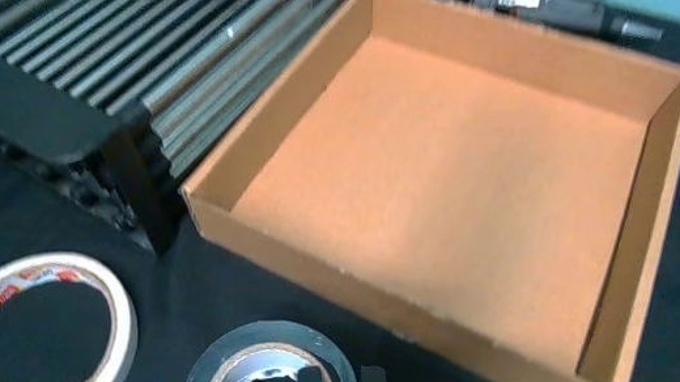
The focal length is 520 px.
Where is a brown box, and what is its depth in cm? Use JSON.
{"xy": [455, 169], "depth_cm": 29.4}
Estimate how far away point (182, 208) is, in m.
0.274
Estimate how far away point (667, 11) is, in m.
0.364
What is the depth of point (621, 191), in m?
0.281
